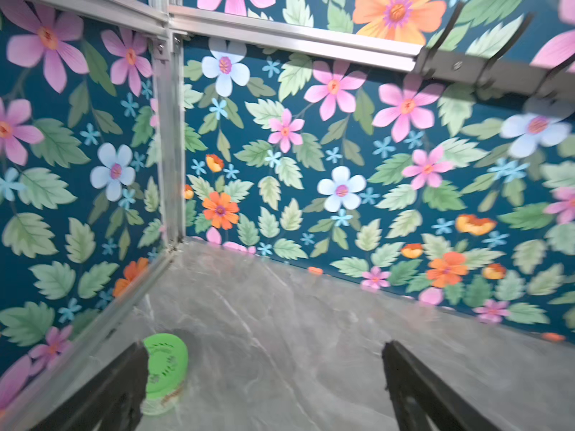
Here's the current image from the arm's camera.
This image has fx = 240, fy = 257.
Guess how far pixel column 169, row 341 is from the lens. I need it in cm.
29.6 cm.
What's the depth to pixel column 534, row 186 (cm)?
44.1 cm.
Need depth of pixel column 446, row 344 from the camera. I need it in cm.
45.8 cm.
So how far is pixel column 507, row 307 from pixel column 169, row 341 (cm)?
66.3 cm.
